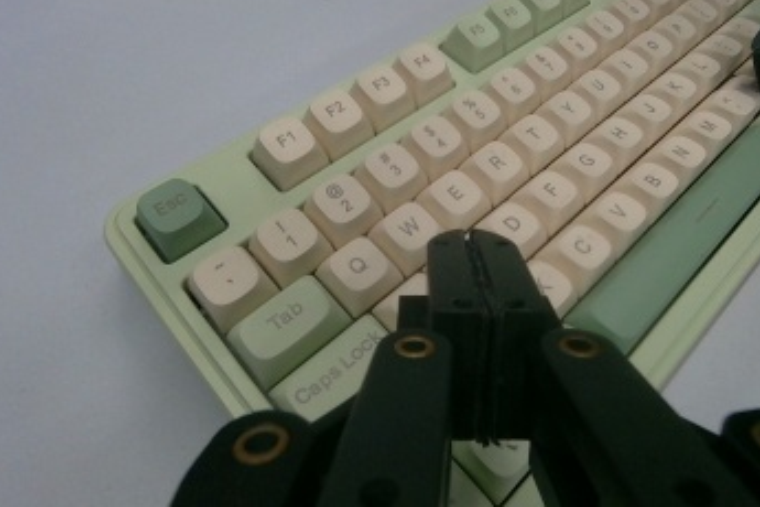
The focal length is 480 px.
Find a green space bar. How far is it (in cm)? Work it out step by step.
Pixel: (622, 305)
Edge pixels: (668, 212), (710, 252)
Apparent span = sqrt((710 - 668)^2 + (252 - 212)^2) = 58 px
Real span ≈ 1.6 cm
Distance from the camera = focal length * real span / apparent span = 480 * 1.6 / 58 = 13.2 cm
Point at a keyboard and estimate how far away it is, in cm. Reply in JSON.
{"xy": [567, 126], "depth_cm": 16.3}
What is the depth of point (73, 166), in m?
0.185
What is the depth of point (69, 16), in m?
0.236
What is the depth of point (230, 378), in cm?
11.6
